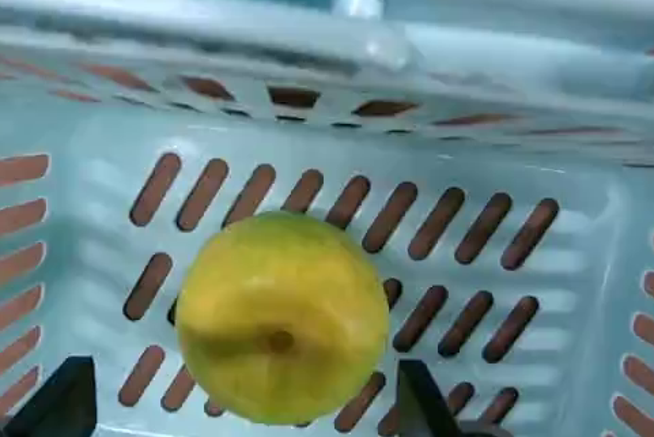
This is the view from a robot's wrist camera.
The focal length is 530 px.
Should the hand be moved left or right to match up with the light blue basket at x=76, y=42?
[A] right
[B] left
[B]
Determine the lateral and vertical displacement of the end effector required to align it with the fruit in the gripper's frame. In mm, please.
10 mm right, 6 mm up.
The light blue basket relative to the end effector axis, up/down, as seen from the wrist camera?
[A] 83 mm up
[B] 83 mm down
[A]
